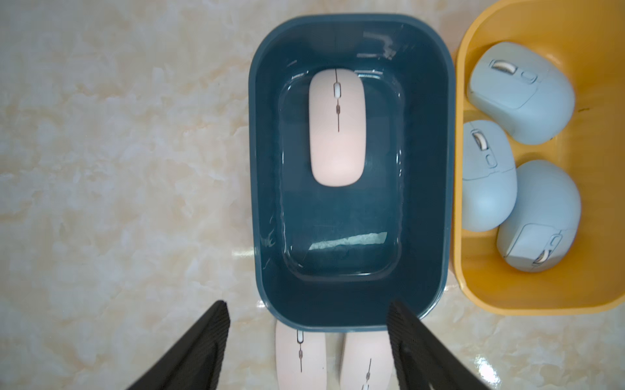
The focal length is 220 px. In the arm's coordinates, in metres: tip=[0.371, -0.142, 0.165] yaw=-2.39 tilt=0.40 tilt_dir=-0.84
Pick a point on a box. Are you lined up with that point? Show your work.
Box: at (339, 224)
Going straight down, the gripper lands at: (309, 228)
Offset right in the image ≈ 0.034 m
Offset up in the image ≈ 0.004 m
Image right, in the arm's axes = (cos(yaw), sin(yaw)) = (cos(-2.39), sin(-2.39)) = (-0.731, -0.683)
Image up, in the arm's axes = (-sin(yaw), cos(yaw)) = (0.683, -0.731)
Move = offset right × image right + offset up × image up = 0.034 × (-0.731, -0.683) + 0.004 × (0.683, -0.731) = (-0.022, -0.026) m
Target = tip + move = (0.371, -0.142) + (-0.022, -0.026) = (0.349, -0.168) m
Distance to move = √((-0.022)² + (-0.026)²) = 0.034 m
Lined up (within 0.02 m)? 0.034 ≥ 0.02, so no
